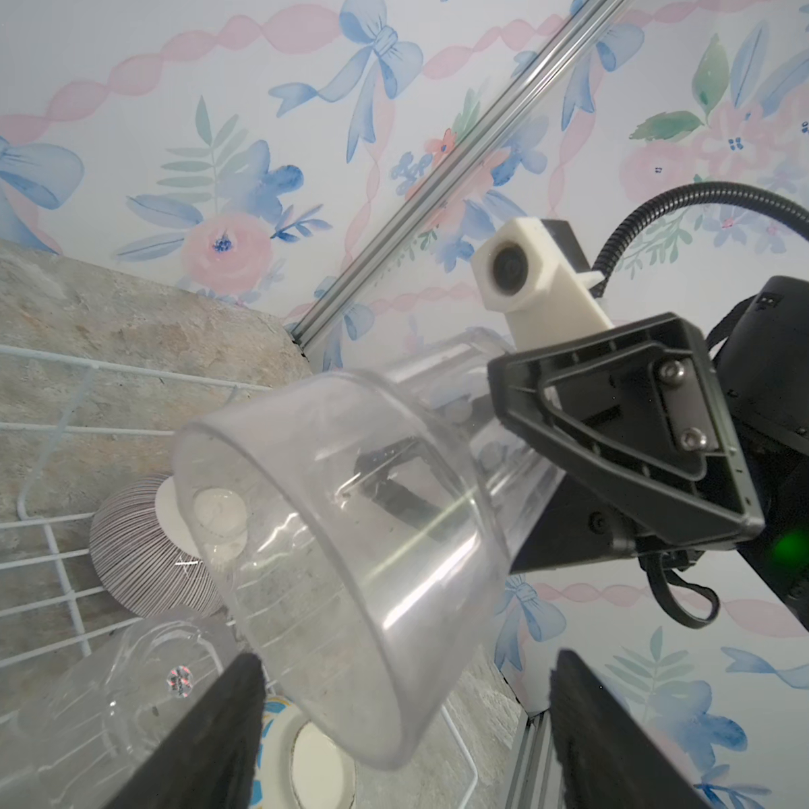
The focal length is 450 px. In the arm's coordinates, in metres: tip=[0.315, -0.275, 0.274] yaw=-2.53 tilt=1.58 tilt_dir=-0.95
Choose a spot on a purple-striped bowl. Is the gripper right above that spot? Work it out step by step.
Purple-striped bowl: pixel (136, 560)
Where the gripper would land: (404, 677)
Offset right in the picture ≈ -0.037 m
Offset up in the picture ≈ 0.164 m
Picture right, in the arm's axes = (cos(yaw), sin(yaw)) = (cos(-2.53), sin(-2.53)) = (-0.819, -0.574)
Picture up, in the arm's axes = (-sin(yaw), cos(yaw)) = (0.574, -0.819)
Move = offset right × picture right + offset up × picture up = -0.037 × (-0.819, -0.574) + 0.164 × (0.574, -0.819) = (0.124, -0.113) m
New position = tip + move = (0.315, -0.275) + (0.124, -0.113) = (0.439, -0.388) m
Distance to move = √(0.124² + (-0.113)²) = 0.168 m
Lined up (within 0.02 m)? 0.168 ≥ 0.02, so no
